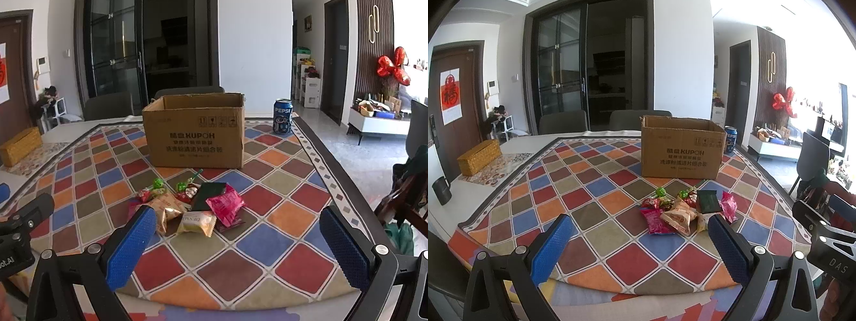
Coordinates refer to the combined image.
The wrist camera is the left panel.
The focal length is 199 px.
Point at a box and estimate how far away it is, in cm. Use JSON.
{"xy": [196, 134], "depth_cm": 42.3}
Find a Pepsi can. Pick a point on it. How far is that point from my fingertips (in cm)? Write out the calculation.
Where the fingertips would meet: pixel (240, 201), depth ≈ 12.9 cm
Pepsi can: pixel (282, 120), depth ≈ 62.3 cm
Ahead = object depth − fingertip depth = 62.3 − 12.9 = 49.4 cm
Right of the fingertips ≈ 14.4 cm
Down from the fingertips ≈ -12.1 cm
Total distance = √(ahead² + right² + down²) = √(49.4² + 14.4² + (-12.1)²) = 52.9 cm
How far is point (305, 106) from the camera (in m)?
3.605
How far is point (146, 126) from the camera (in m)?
0.418
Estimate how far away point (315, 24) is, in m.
3.212
